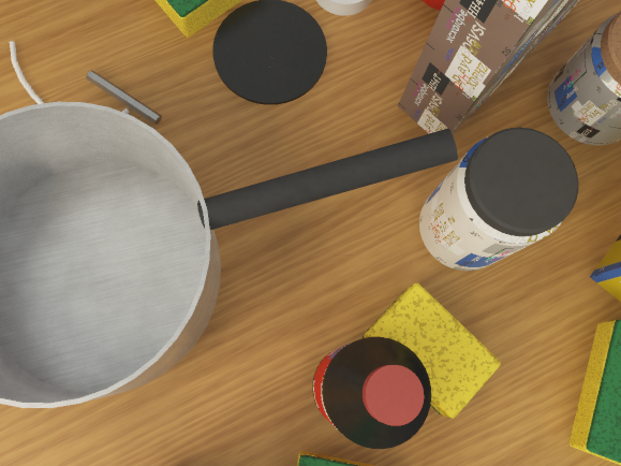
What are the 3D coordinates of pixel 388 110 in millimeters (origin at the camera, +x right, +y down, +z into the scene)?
(70, -109, 565)

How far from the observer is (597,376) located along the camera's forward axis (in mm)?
502

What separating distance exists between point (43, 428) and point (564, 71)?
0.510 m

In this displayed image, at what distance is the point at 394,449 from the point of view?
1.658ft

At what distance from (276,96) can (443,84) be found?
0.499 ft

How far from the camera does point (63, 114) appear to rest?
1.455 feet

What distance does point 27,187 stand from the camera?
1.720ft

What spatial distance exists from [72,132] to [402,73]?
288 mm

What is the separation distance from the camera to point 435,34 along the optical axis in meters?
0.438

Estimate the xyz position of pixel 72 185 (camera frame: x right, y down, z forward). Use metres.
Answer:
(-0.200, -0.040, 0.532)

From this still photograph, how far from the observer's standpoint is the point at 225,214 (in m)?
0.420

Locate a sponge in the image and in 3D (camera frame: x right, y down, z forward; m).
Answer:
(438,348), at (0.096, 0.087, 0.489)

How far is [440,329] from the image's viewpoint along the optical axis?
1.614 feet

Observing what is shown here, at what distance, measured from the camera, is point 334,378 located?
0.379m
